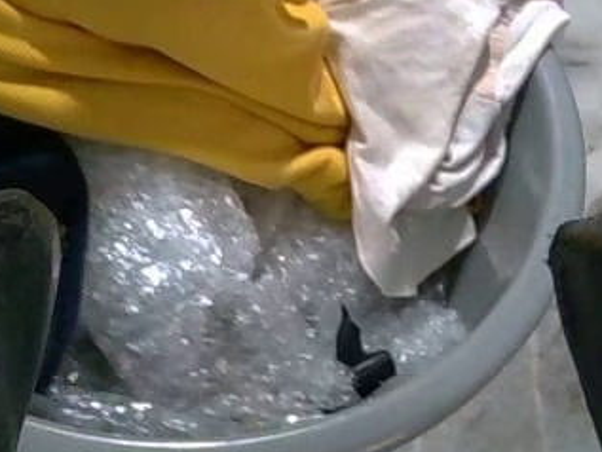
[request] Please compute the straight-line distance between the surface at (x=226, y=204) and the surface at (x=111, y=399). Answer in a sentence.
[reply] The distance is about 75mm.
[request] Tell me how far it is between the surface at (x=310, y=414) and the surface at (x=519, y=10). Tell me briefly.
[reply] Looks like 212mm.
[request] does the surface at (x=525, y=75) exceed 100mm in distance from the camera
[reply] yes
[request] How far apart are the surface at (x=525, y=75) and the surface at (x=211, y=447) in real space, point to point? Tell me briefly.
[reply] Roughly 213mm.
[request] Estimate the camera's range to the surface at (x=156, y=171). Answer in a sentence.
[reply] The camera is 262mm from the surface at (x=156, y=171).
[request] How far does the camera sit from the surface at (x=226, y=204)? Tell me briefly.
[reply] 265mm or so.
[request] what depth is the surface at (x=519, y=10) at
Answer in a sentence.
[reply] It's roughly 352mm from the lens.
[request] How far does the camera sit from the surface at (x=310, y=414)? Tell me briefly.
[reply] Depth: 247mm.
